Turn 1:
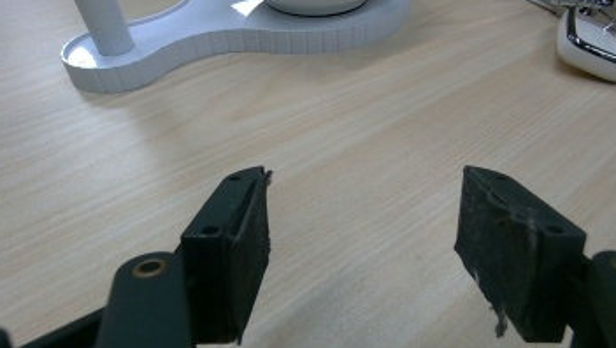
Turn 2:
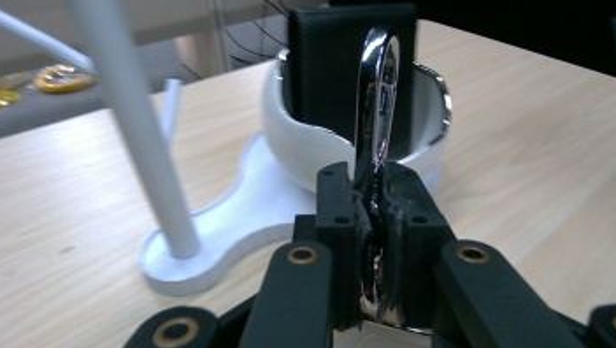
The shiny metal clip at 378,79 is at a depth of 3.5 inches.
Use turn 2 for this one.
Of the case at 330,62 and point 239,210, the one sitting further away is point 239,210.
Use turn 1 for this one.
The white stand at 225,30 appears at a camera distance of 9.4 inches.
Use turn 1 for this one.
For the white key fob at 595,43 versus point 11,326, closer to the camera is point 11,326.
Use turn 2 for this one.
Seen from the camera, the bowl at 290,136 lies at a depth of 9.2 inches.
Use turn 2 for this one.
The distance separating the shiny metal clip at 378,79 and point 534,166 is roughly 12.0 inches.
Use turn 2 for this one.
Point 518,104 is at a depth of 16.4 inches.
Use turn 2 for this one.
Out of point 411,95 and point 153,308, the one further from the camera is point 411,95.
